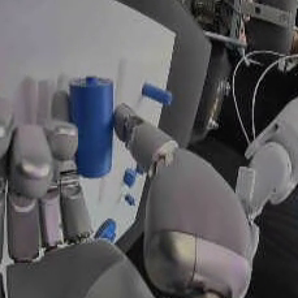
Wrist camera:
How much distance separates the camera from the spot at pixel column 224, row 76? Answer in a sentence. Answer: The camera is separated from the spot at pixel column 224, row 76 by 1514 mm.
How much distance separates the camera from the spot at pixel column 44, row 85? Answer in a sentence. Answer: The camera is separated from the spot at pixel column 44, row 85 by 117 mm.
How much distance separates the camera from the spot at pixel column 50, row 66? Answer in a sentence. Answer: The camera is separated from the spot at pixel column 50, row 66 by 116 mm.
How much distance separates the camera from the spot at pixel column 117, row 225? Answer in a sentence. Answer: The camera is separated from the spot at pixel column 117, row 225 by 370 mm.
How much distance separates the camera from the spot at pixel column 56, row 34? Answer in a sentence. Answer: The camera is separated from the spot at pixel column 56, row 34 by 111 mm.
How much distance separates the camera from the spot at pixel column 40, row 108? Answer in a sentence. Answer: The camera is separated from the spot at pixel column 40, row 108 by 120 mm.
